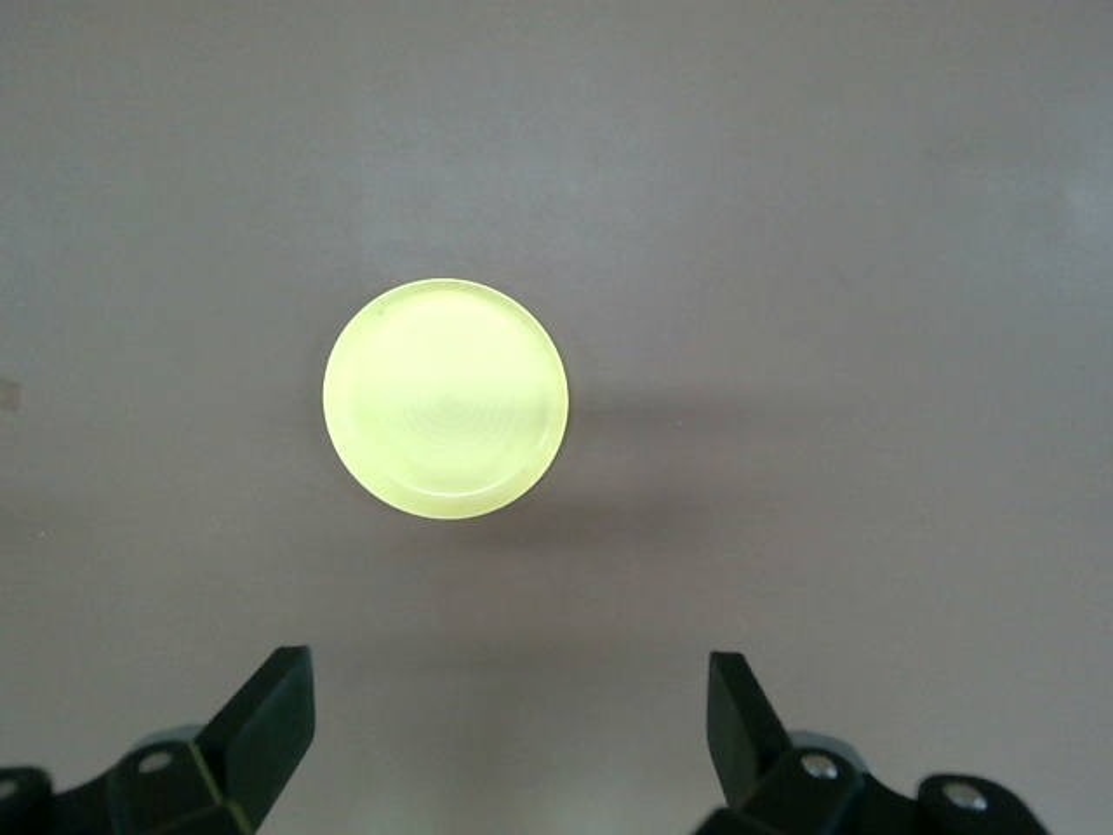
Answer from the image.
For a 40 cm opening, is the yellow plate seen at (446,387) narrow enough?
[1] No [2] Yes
2

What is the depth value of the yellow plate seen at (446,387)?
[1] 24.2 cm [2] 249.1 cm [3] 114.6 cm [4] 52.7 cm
4

